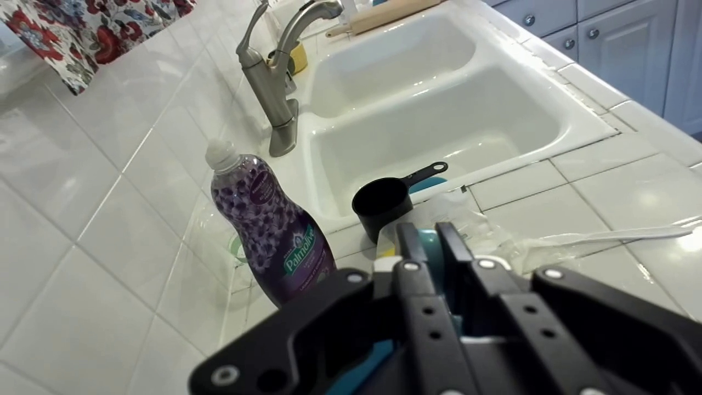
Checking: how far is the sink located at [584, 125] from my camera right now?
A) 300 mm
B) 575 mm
B
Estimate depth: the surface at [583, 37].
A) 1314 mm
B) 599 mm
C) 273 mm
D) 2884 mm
A
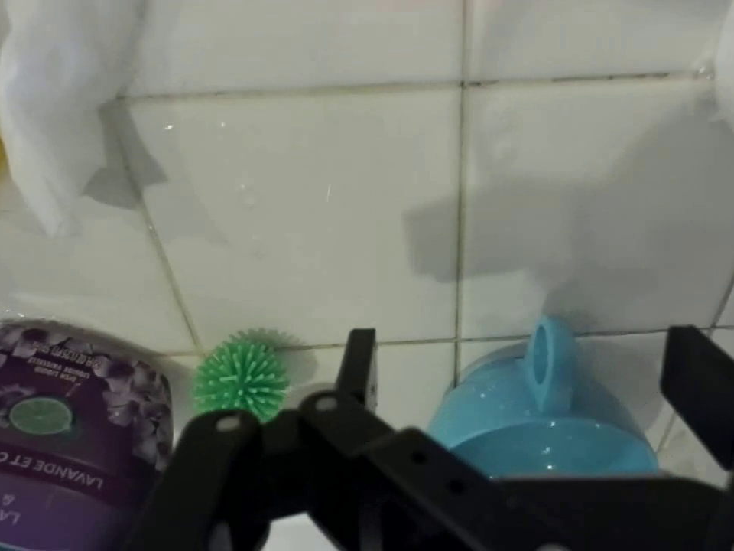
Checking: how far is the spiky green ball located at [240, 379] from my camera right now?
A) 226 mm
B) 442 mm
A
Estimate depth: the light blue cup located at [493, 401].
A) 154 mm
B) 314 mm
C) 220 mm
C
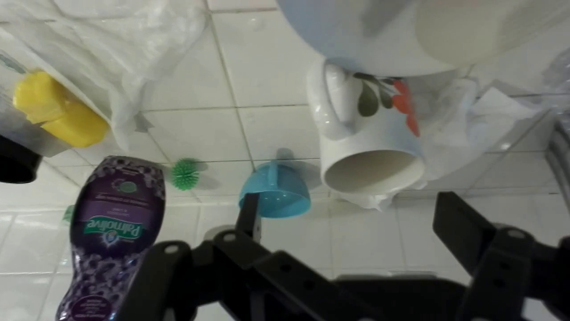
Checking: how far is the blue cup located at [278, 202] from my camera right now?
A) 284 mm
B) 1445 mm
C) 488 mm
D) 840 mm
C
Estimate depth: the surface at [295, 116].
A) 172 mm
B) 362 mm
B
